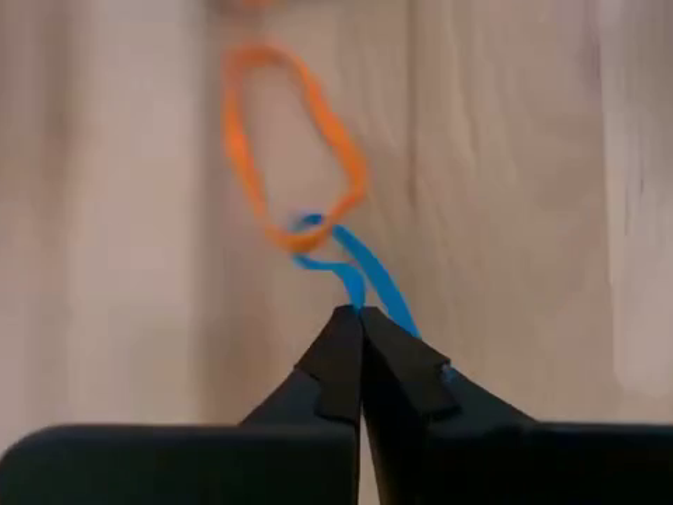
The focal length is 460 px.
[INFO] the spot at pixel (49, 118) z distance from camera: 14 cm
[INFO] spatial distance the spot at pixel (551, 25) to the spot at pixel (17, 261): 19 cm
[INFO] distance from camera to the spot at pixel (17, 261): 14 cm
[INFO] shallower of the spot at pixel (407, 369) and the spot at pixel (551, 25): the spot at pixel (407, 369)
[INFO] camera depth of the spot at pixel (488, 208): 15 cm
